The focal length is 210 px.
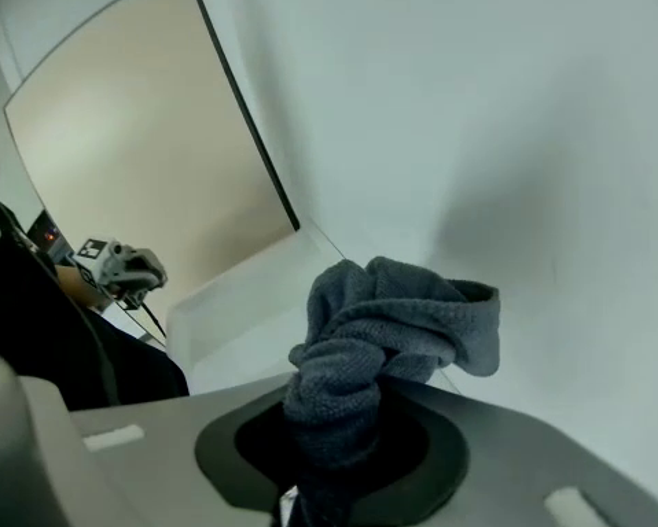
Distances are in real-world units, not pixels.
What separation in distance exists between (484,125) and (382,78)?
0.09m

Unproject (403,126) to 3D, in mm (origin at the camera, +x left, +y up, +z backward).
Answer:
(-55, 105, -137)

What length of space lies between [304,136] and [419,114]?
0.924ft

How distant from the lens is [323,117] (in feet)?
0.81

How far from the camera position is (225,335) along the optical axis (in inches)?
18.63

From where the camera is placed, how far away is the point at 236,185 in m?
0.76

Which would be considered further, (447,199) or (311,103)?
(311,103)

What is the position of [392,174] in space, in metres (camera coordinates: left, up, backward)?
(-0.060, 0.086, -0.186)

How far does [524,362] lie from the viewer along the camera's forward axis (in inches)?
4.60

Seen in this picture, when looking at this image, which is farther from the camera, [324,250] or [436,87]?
[324,250]

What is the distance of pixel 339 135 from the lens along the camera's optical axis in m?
0.23

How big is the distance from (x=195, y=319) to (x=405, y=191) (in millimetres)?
598

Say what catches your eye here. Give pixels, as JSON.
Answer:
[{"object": "bunched cloth", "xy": [378, 327]}]

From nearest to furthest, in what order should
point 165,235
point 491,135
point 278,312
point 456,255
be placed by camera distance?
point 491,135 < point 456,255 < point 278,312 < point 165,235

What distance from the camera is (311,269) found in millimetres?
520

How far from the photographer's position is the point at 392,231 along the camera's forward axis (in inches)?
9.55

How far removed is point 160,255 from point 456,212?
1.06m

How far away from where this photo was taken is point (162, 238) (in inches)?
29.63
